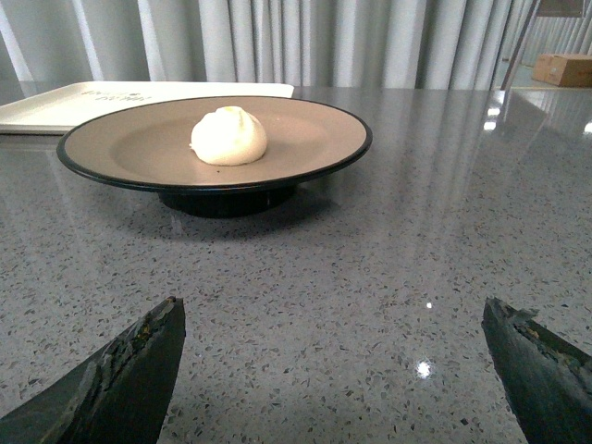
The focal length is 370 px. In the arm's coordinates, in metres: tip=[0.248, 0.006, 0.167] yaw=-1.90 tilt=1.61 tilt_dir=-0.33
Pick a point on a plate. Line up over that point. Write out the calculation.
Plate: at (134, 148)
Going straight down, the gripper lands at: (323, 434)
Gap right in the picture ~ -0.138 m
Gap up in the picture ~ 0.212 m
Picture right, in the arm's axes = (cos(yaw), sin(yaw)) = (cos(-1.90), sin(-1.90)) = (-0.323, -0.946)
Picture up, in the arm's axes = (-sin(yaw), cos(yaw)) = (0.946, -0.323)
Move = gap right * picture right + gap up * picture up = -0.138 * (-0.323, -0.946) + 0.212 * (0.946, -0.323) = (0.245, 0.062) m
Target = tip + move = (0.248, 0.006) + (0.245, 0.062) = (0.493, 0.068) m
Length of the move = sqrt(0.245**2 + 0.062**2) = 0.253 m
Already lined up (within 0.02 m)? 0.253 >= 0.02, so no
